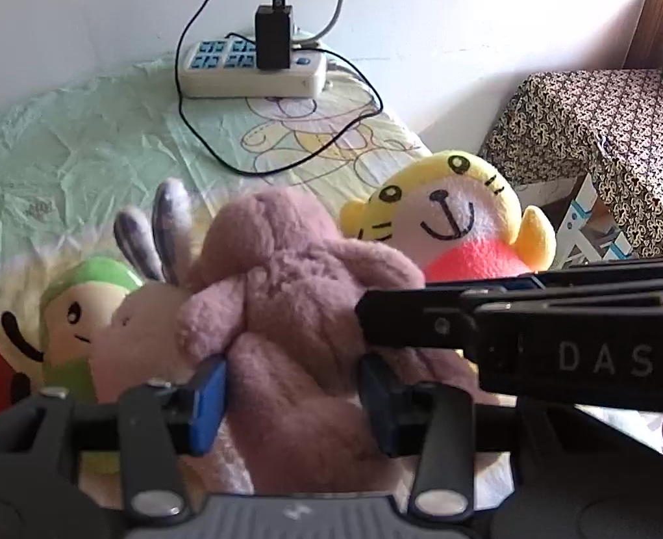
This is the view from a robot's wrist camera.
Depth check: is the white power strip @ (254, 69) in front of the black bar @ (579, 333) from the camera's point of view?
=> no
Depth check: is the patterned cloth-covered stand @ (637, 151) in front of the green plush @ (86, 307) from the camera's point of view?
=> no
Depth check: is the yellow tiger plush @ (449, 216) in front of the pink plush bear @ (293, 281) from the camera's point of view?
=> no
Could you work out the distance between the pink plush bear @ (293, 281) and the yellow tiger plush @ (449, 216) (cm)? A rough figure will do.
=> about 17 centimeters
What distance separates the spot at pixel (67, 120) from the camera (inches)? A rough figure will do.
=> about 19 inches
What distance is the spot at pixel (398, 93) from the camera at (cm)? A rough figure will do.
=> about 82 centimeters
